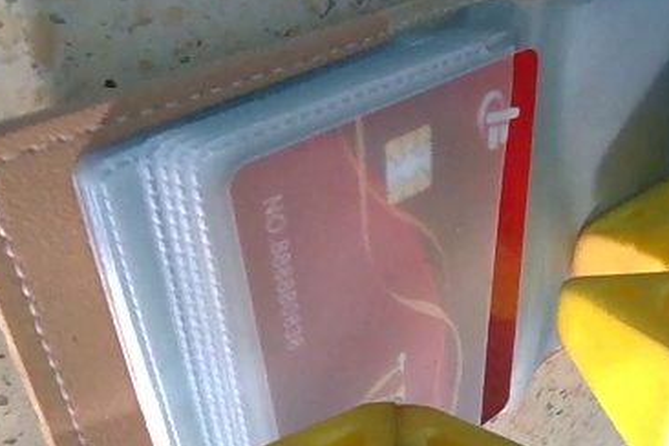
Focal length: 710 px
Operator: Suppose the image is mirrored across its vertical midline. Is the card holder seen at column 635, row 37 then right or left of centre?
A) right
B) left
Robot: B)
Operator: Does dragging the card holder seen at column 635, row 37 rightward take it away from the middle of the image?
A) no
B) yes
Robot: B)
